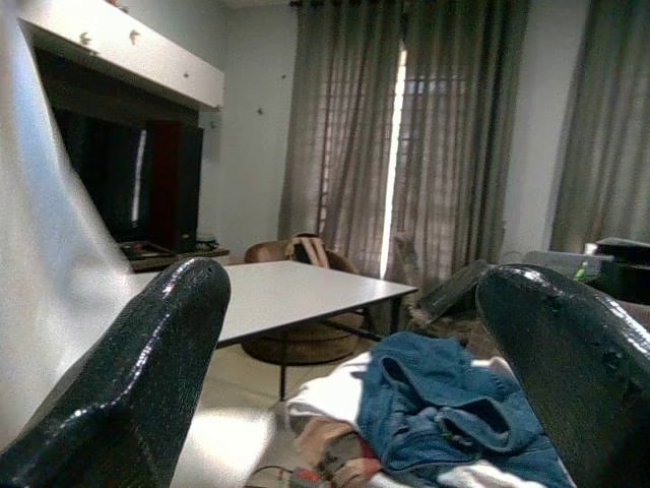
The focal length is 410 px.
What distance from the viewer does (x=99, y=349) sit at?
0.212 feet

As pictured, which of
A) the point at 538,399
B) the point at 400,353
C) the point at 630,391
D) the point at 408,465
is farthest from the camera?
the point at 400,353

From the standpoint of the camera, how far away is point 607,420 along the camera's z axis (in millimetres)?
65

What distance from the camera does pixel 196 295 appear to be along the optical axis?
8.4 cm

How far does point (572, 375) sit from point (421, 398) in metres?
0.563

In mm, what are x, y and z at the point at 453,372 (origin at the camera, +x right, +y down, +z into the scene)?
(210, 218, 671)

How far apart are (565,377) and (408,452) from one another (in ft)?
1.567

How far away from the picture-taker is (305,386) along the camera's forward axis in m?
0.644

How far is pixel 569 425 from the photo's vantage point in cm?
7.4

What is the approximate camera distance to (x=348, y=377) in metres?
0.648

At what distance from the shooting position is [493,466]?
47.1 centimetres

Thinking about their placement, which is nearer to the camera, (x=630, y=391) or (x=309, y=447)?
(x=630, y=391)

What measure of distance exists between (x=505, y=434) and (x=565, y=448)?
48.9 cm

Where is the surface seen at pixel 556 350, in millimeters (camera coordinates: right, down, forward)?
(43, 21, 76)

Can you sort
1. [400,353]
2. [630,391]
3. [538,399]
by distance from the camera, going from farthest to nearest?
[400,353] > [538,399] > [630,391]

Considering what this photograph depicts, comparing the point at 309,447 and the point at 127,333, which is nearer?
the point at 127,333

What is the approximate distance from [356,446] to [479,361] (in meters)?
0.310

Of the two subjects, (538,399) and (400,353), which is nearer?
(538,399)

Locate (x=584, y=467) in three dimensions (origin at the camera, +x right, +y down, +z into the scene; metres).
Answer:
(0.045, 0.039, 0.071)

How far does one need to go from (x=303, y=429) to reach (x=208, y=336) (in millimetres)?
553

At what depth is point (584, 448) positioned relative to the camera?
0.071 metres

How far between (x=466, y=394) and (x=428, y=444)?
16.6cm

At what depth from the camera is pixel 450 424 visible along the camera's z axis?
499 millimetres
